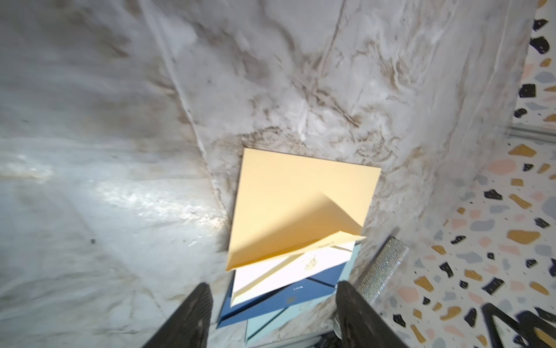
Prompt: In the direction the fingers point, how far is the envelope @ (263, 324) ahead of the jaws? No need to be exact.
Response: 0.10 meters

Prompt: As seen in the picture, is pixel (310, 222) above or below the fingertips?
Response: Above

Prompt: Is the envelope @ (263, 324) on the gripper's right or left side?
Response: Left

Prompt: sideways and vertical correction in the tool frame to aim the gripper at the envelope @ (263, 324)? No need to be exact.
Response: Left 0.02 meters, down 0.21 meters

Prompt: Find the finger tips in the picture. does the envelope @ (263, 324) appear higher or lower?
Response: Lower

